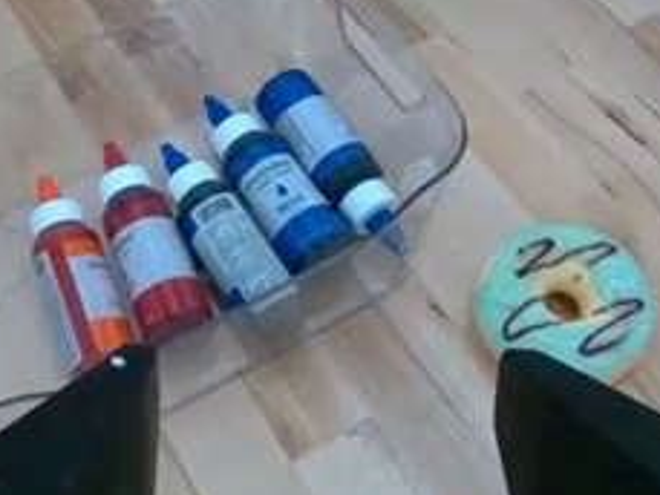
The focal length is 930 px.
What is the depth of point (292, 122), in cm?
49.3
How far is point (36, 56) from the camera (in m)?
0.578
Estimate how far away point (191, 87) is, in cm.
55.6
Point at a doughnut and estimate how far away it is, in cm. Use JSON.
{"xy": [566, 306], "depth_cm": 44.4}
